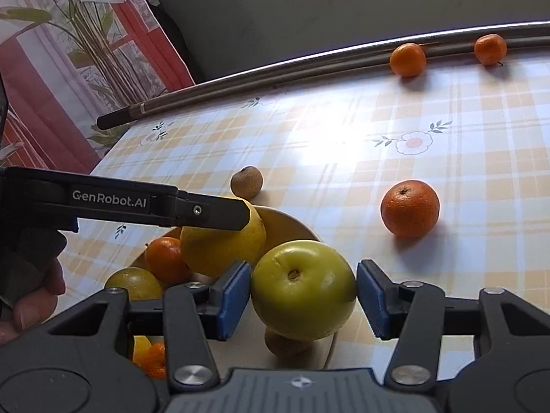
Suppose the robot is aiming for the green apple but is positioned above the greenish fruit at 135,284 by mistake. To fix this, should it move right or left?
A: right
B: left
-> A
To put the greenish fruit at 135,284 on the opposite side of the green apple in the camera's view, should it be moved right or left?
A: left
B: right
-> B
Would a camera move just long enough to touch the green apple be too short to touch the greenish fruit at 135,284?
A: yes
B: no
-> A
